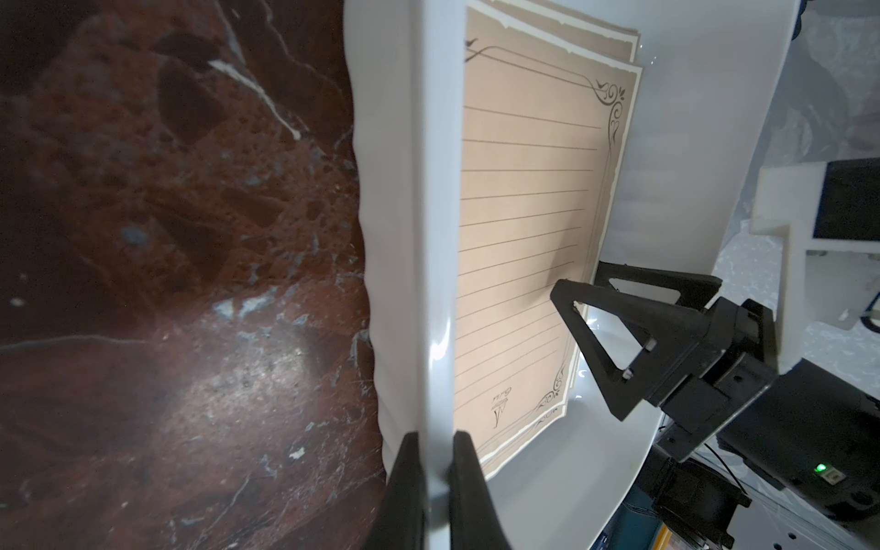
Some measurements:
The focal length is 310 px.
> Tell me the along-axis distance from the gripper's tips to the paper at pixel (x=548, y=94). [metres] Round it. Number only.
0.11
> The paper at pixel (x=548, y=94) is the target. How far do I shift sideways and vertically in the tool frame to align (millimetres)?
right by 56, then up by 93
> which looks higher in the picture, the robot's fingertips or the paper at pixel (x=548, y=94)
the paper at pixel (x=548, y=94)
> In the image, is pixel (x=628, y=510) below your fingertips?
yes
